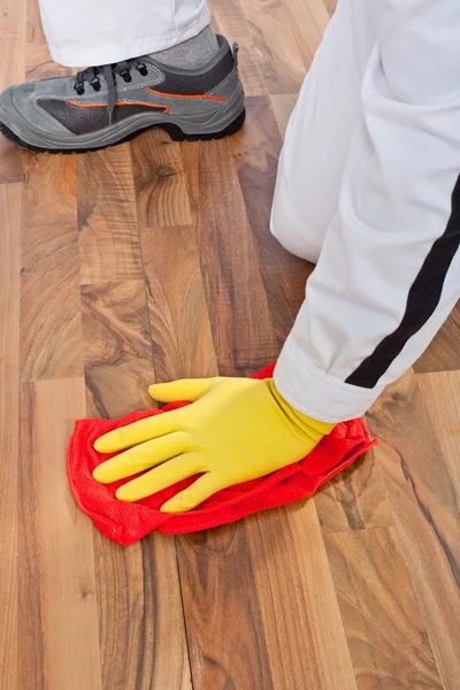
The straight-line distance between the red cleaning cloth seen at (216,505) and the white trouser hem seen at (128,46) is 57.1cm.
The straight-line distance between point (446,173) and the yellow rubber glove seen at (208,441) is 34.1cm.
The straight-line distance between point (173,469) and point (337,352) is 20.2cm.
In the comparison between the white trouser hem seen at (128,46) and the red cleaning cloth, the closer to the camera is the red cleaning cloth.
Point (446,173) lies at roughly 85.6cm from the camera.
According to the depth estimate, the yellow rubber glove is 103.8cm from the camera.
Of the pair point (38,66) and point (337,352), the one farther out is point (38,66).
